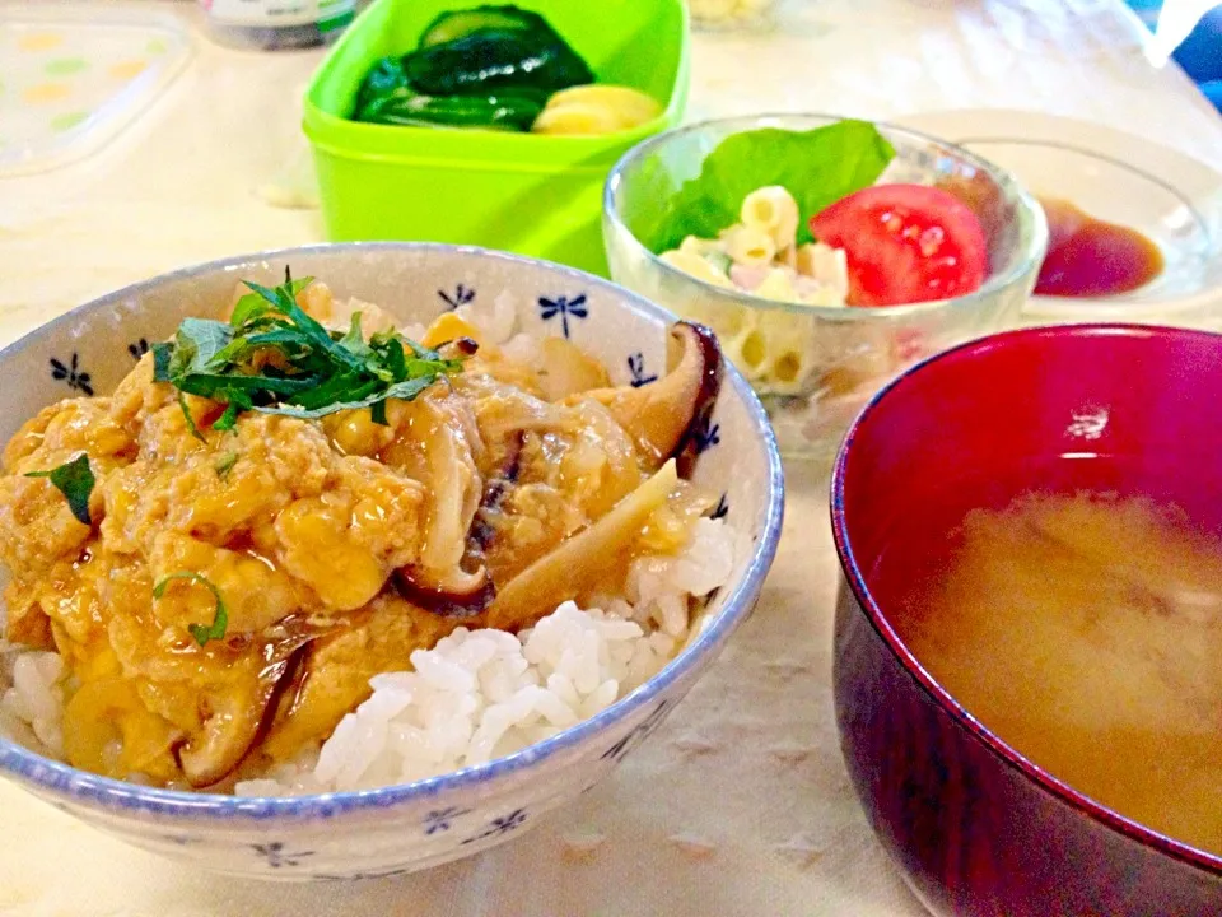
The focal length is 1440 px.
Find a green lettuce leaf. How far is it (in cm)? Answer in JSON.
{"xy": [774, 164], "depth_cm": 39.7}
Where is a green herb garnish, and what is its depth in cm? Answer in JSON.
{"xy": [290, 362], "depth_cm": 27.5}
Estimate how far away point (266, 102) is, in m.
0.517
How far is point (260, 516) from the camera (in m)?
0.253
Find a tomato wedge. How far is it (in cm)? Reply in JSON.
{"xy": [905, 243], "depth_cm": 37.1}
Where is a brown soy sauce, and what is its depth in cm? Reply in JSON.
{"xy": [1094, 255], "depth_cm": 43.1}
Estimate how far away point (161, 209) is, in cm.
44.1
